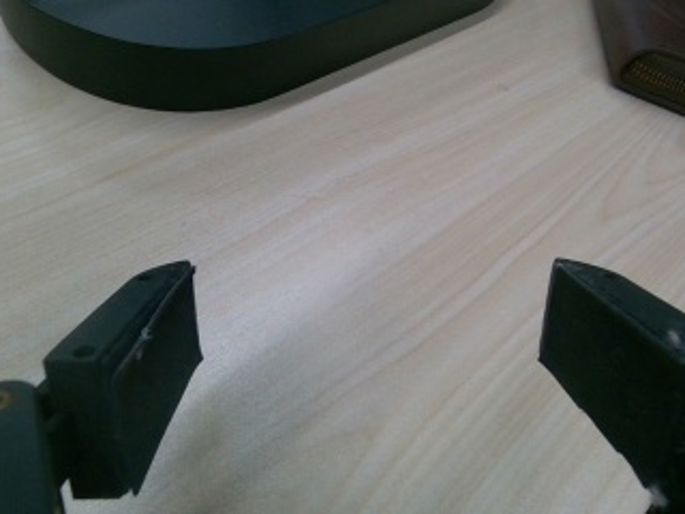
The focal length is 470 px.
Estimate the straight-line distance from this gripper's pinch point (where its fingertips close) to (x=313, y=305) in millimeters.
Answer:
44

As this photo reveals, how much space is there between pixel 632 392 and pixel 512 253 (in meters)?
0.114

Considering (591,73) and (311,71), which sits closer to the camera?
(311,71)

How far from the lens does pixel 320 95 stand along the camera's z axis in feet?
0.672

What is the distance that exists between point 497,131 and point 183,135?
14.1 centimetres

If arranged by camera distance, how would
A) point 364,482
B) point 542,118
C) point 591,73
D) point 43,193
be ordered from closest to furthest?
1. point 364,482
2. point 43,193
3. point 542,118
4. point 591,73

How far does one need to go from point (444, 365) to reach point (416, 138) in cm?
10.1

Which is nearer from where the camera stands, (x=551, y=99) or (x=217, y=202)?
(x=217, y=202)

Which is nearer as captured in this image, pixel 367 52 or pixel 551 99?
pixel 367 52

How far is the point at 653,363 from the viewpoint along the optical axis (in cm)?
7.0

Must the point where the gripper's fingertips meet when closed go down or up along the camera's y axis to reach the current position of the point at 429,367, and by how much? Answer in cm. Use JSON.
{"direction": "down", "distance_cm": 2.8}

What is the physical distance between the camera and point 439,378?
0.151m

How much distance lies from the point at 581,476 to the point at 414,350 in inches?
2.48

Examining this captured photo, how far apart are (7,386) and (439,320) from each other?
0.127 metres

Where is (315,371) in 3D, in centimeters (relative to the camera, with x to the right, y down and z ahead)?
(-0.8, 3.5, 14.4)

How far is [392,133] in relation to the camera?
0.665ft

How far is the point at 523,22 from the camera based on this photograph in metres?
0.274

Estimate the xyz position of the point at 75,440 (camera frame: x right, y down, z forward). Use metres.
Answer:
(-0.038, 0.026, 0.065)

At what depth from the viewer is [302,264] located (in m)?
0.161

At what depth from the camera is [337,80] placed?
212mm

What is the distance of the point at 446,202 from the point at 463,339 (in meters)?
0.058

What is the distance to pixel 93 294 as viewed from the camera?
0.140 m

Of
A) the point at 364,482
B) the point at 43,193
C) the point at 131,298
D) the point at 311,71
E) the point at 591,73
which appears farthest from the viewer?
the point at 591,73

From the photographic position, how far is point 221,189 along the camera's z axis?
0.554 feet

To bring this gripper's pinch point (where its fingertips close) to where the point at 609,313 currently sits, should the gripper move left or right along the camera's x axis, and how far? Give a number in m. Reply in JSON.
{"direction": "right", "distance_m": 0.039}

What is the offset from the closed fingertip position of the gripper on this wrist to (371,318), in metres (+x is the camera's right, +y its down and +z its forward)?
(0.004, 0.013, 0.043)

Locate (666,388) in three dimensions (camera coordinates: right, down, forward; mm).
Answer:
(46, 19, 68)
